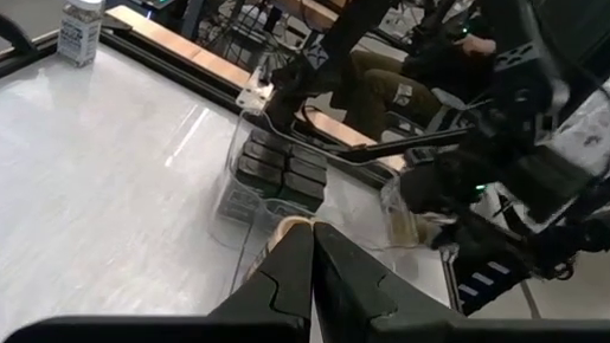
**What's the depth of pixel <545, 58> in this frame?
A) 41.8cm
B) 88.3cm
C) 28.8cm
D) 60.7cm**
A)

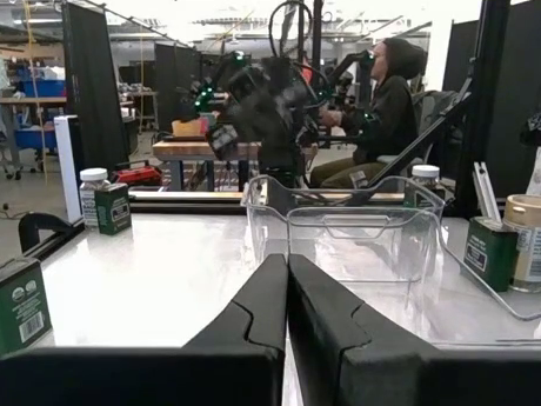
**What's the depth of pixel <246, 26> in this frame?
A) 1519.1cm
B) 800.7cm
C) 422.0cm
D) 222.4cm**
C)

